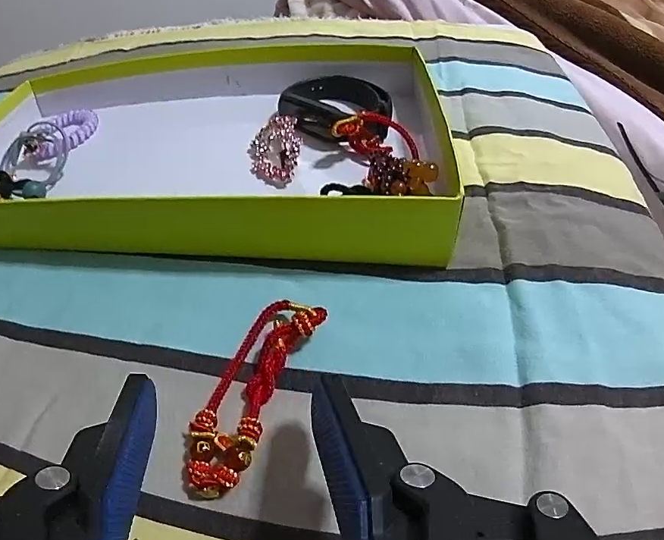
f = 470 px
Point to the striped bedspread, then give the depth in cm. (537,323), 16.1 centimetres
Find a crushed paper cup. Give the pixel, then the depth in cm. no crushed paper cup in view
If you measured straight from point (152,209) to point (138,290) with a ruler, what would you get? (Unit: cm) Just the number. 3.4
